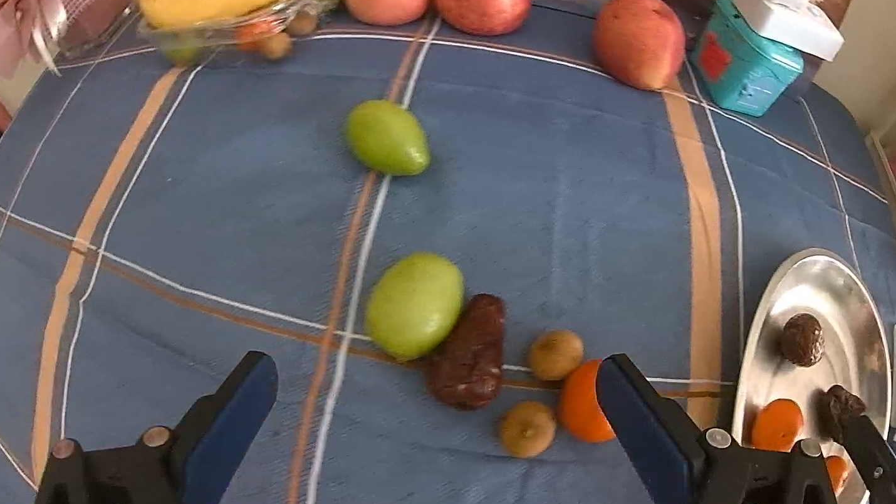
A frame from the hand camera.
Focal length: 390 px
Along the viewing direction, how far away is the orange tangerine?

14.9 centimetres.

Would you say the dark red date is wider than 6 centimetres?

No.

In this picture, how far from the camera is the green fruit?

16.3 centimetres.

